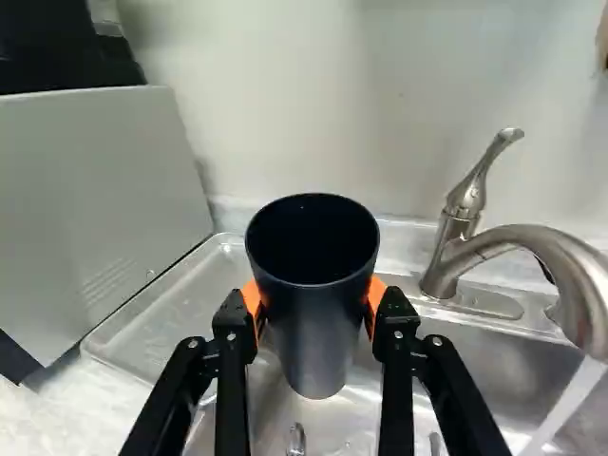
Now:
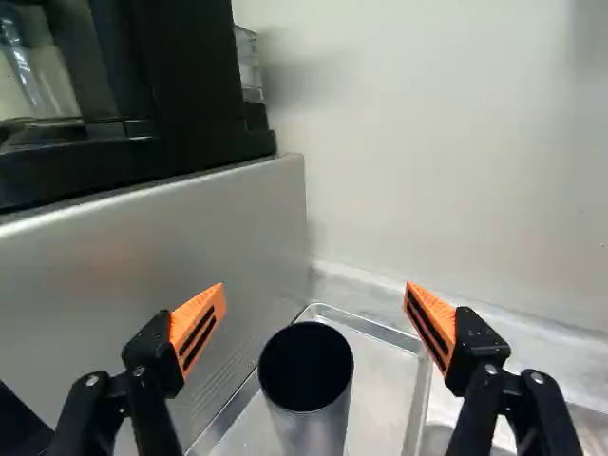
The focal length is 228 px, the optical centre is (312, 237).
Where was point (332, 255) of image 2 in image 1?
[231, 189]
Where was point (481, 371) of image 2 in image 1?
on the gripper
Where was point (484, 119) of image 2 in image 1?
[309, 49]
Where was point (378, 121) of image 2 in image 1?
[236, 55]
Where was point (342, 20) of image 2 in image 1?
out of view
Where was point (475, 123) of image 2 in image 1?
[304, 54]
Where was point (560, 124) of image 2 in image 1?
[358, 50]
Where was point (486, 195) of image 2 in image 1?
[324, 115]
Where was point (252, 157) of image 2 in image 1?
[114, 84]
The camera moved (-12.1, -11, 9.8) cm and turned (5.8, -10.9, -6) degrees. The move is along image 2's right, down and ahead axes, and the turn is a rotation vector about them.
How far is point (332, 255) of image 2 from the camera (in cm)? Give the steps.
Match in image 1: (231, 189)
Lens distortion: small
With the camera's turn undone = (231, 189) rotated by (-5.8, 10.9, 6) degrees = (282, 209)
Parallax in x = 282 − 332 = -50 px
Pixels from centre = 282 − 312 = -30 px
Depth = (focal length × move right − pixels from centre × move ahead) / parallax = (228 × (-12.1) − (-30) × 9.8) / (-50) = (-2758.8 − (-294)) / (-50) = -2464.8 / (-50) = 49.3 cm
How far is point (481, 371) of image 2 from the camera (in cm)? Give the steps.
Match in image 1: it moves with the camera, so can't triangulate
Depth by eye ≈ 10.2 cm
